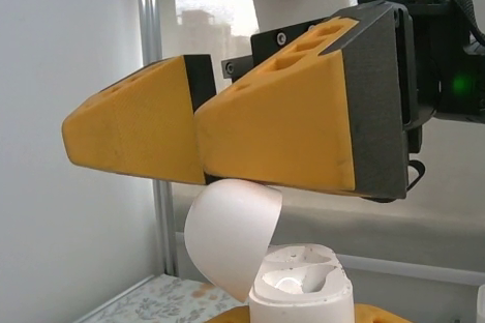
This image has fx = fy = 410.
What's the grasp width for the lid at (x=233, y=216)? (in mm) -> Approximately 18 mm
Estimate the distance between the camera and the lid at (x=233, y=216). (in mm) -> Approximately 82 mm
